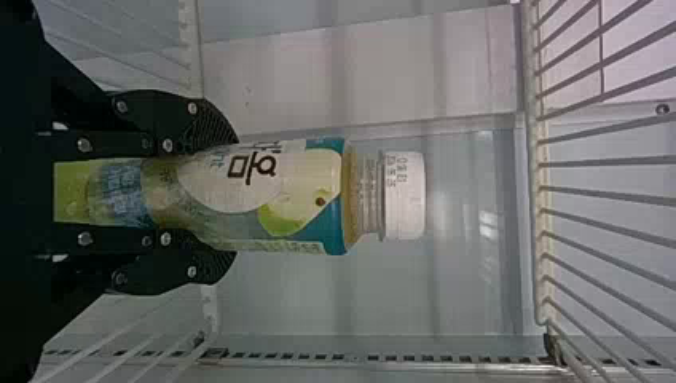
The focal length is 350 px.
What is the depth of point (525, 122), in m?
0.269
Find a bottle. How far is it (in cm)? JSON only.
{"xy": [294, 195], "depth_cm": 13.8}
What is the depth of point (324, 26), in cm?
30.4
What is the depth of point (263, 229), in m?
0.142
